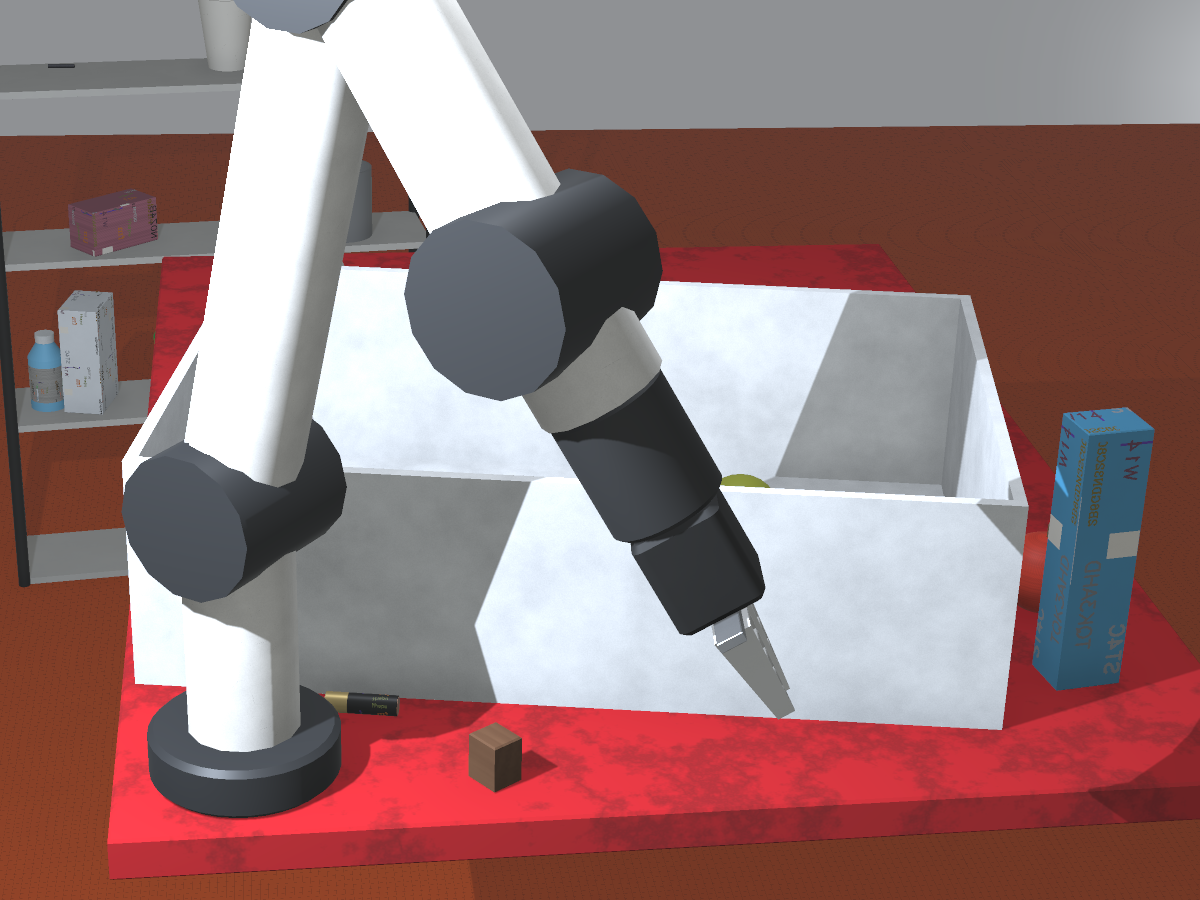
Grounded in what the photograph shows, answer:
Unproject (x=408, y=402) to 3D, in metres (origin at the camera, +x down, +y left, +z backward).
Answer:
(-0.040, 0.161, -1.917)

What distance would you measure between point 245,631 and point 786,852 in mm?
1782

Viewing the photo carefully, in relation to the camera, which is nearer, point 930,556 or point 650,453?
point 650,453

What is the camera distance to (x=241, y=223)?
4.221 feet

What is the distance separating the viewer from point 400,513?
152.3 centimetres

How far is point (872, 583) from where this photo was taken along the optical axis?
5.008 ft

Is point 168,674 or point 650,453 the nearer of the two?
point 650,453

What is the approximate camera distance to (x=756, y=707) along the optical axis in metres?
1.57

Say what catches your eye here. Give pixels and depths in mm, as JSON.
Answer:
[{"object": "box", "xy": [1092, 547], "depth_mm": 1575}, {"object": "battery", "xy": [364, 703], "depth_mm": 1552}]

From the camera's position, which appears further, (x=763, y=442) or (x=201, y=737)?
(x=763, y=442)

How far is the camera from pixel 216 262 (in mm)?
1319

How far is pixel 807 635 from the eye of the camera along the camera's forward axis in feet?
5.07

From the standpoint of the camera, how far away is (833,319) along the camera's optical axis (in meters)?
1.87

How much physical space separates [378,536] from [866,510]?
12.82 inches

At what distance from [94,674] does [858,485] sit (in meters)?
1.85

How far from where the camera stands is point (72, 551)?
3795mm

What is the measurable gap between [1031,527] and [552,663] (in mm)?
492

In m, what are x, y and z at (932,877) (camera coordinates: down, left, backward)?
(0.568, -0.441, -3.033)
